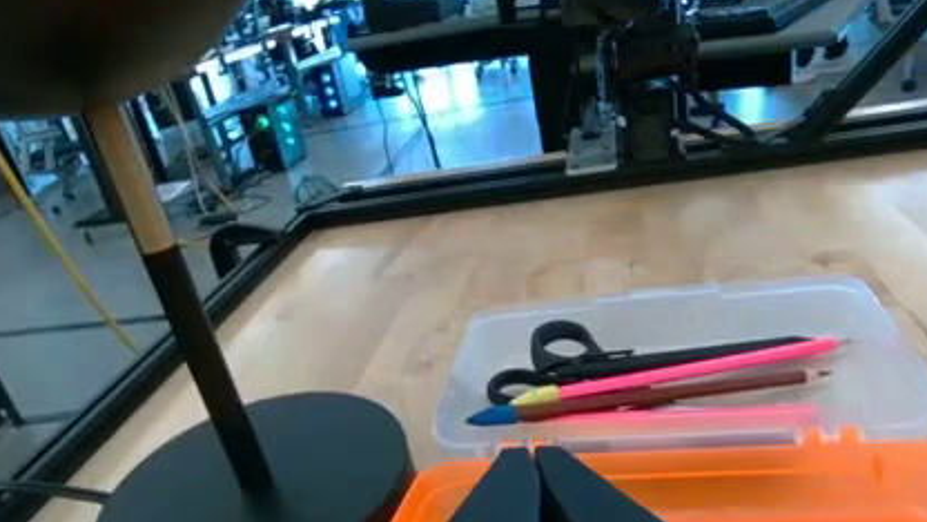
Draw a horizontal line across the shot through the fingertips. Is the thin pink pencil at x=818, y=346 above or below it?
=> above
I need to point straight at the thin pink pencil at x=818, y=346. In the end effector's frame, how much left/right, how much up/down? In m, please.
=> 0.161 to the right; 0.063 down
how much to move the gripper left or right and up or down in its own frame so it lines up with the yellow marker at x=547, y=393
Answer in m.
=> 0.032 to the right; 0.090 down
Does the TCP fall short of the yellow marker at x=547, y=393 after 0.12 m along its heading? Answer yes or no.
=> yes
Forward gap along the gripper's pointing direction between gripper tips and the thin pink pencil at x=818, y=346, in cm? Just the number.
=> 22.7
